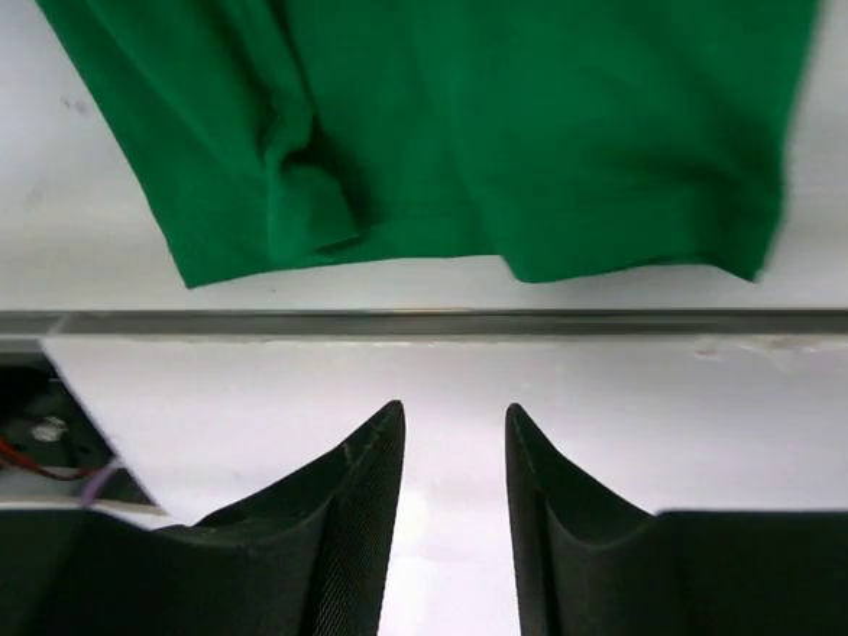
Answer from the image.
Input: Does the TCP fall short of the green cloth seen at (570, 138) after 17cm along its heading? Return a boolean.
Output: False
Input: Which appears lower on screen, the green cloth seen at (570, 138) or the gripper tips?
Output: The gripper tips
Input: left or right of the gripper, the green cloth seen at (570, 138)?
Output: right
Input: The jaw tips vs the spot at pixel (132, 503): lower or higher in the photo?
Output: Higher
